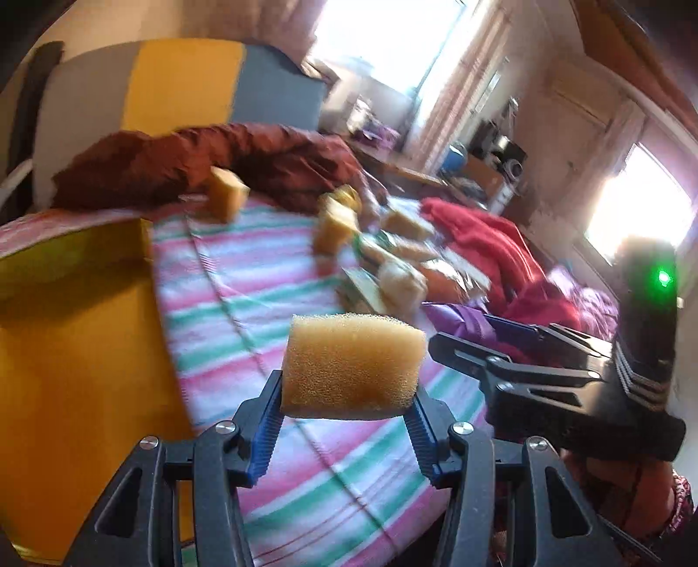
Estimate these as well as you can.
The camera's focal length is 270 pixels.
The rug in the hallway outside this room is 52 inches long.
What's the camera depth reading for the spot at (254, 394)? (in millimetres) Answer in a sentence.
Looking through the camera, the spot at (254, 394) is about 188 millimetres away.
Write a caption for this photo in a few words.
Gripper holding a sponge above a bed
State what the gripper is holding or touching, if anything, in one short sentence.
The gripper is holding a yellow sponge between its two fingers.
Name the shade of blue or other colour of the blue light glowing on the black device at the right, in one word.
Green
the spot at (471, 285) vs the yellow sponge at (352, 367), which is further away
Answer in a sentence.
Comparing how far the spot at (471, 285) and the yellow sponge at (352, 367) are from the camera, the farther is the spot at (471, 285).
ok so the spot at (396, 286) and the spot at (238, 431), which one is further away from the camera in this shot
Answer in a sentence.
Given the spot at (396, 286) and the spot at (238, 431), the farther one from the lens is the spot at (396, 286).
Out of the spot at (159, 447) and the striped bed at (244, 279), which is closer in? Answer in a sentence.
Of the spot at (159, 447) and the striped bed at (244, 279), nearest the camera position is the spot at (159, 447).
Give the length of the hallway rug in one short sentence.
The hallway rug is 52 inches long.
